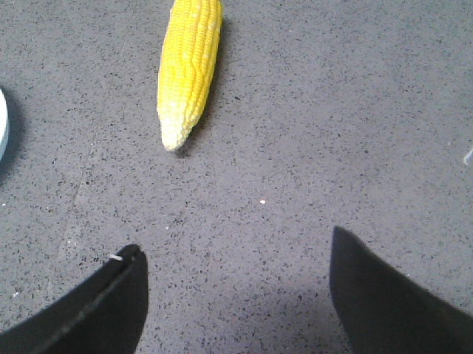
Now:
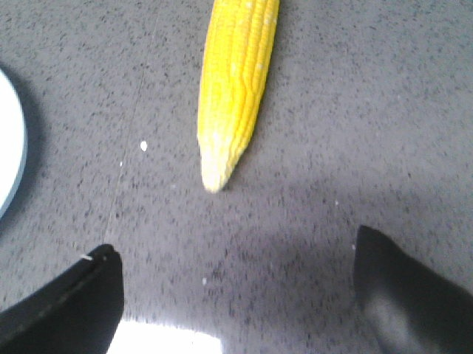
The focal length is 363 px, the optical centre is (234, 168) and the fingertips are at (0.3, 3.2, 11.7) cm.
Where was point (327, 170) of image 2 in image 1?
[271, 136]
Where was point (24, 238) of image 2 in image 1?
[1, 207]
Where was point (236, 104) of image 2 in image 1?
[187, 80]
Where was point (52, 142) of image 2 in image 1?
[31, 132]
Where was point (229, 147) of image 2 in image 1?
[183, 112]
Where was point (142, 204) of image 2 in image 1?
[110, 173]
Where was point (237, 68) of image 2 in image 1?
[187, 55]
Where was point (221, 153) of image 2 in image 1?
[177, 117]
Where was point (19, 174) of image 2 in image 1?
[1, 150]
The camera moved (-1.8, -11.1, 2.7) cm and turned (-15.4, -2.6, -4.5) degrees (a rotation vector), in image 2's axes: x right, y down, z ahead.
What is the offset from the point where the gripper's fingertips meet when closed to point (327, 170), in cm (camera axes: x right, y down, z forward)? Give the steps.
Same point in image 1: (271, 136)
Lens distortion: small
Corrected for the turn = (271, 136) rotated by (15.4, 2.6, 4.5) degrees = (297, 36)
Parallax in y = 36 - 170 = -134 px
Pixels from centre = 36 - 168 = -132 px
Depth = (focal length * move down - pixels from centre * move ahead) / parallax = (363 * (-11.1) - (-132) * 2.7) / (-134) = (-4029.3 - (-356.4)) / (-134) = -3672.9 / (-134) = 27.4 cm
Right of the camera = (x - centre x) * depth / focal length = (327 - 234) * 27.4 / 363 = 7.0 cm
Down from the camera = (y - centre y) * depth / focal length = (170 - 168) * 27.4 / 363 = 0.2 cm
From the fingertips = (right, down, depth) - fingertips = (7.0, 0.2, 27.4) - (0.3, 3.2, 11.7) = (6.7, -3.0, 15.7) cm
Between the fingers? no
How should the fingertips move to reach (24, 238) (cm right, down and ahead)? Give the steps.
Same point in image 1: (1, 207)
Lens distortion: small
Corrected for the turn = (1, 207) rotated by (15.4, 2.6, 4.5) degrees = (22, 91)
Parallax in y = 91 - 238 = -147 px
Pixels from centre = 91 - 168 = -77 px
Depth = (focal length * move down - pixels from centre * move ahead) / parallax = (363 * (-11.1) - (-77) * 2.7) / (-147) = (-4029.3 - (-207.9)) / (-147) = -3821.4 / (-147) = 26.0 cm
Right of the camera ~ -14.8 cm
Down from the camera ~ 5.0 cm
From the fingertips = (right, down, depth) - fingertips = (-14.8, 5.0, 26.0) - (0.3, 3.2, 11.7) = (-15.1, 1.8, 14.3) cm
Between the fingers? no
